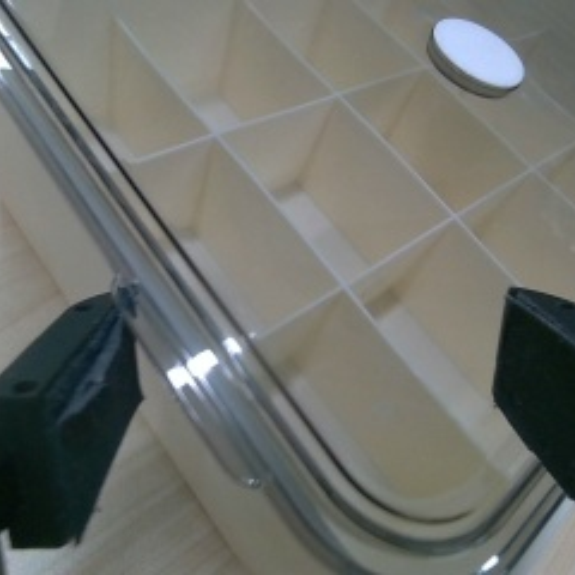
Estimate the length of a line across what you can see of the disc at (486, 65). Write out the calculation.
Physical size ~ 3.5 cm
Edge pixels: (431, 29), (517, 86)
Apparent size = sqrt((517 - 431)**2 + (86 - 29)**2) = 103 px
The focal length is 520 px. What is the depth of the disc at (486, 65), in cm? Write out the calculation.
Distance = focal length * physical size / apparent size = 520 * 3.5 / 103 = 17.7 cm
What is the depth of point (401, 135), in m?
0.24
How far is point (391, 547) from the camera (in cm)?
8.3
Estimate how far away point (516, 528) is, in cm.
8.5
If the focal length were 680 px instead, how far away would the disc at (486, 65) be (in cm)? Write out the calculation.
Distance = focal length * physical size / apparent size = 680 * 3.5 / 103 = 23.1 cm
